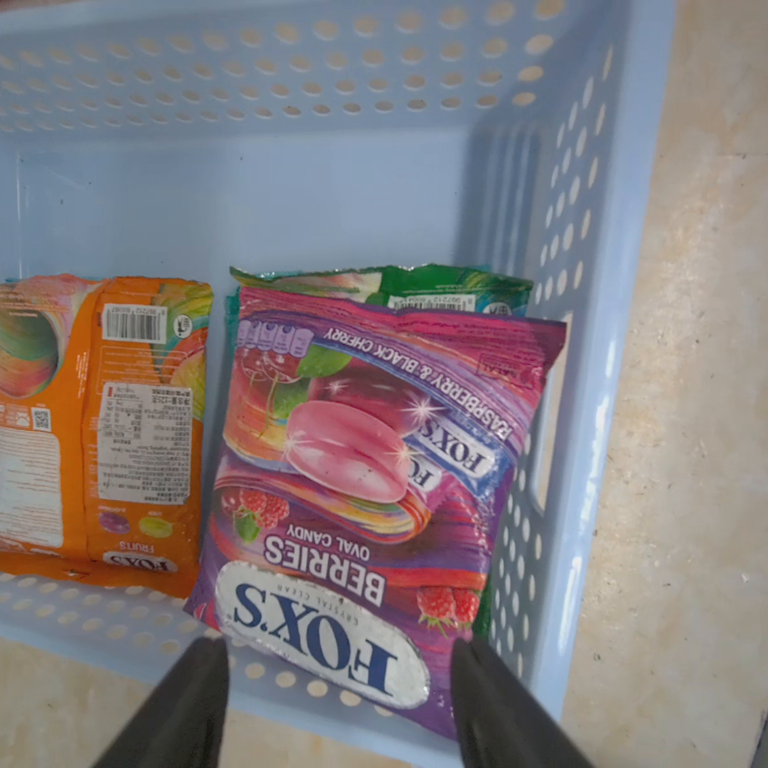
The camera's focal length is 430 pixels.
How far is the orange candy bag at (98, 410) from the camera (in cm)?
22.4
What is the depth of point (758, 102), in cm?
17.7
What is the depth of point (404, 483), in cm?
15.9
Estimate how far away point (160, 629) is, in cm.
21.5
